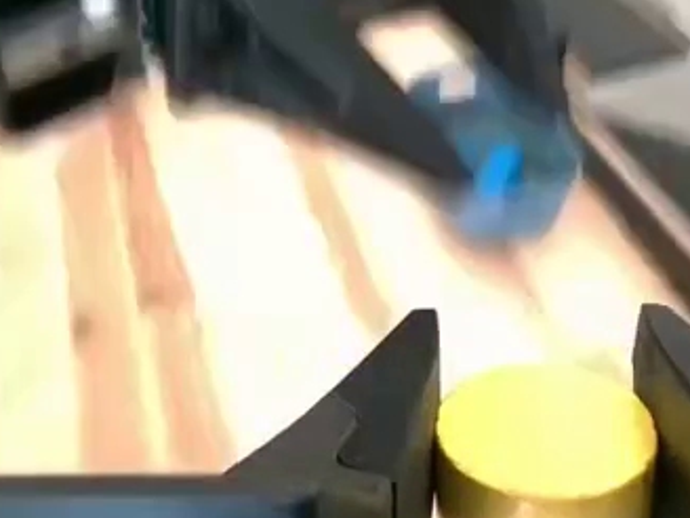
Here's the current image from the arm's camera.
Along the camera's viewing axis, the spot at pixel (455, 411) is 0.091 meters out.
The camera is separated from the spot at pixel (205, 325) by 0.492 meters.
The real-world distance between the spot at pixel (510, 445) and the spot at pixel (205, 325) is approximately 0.425 meters.
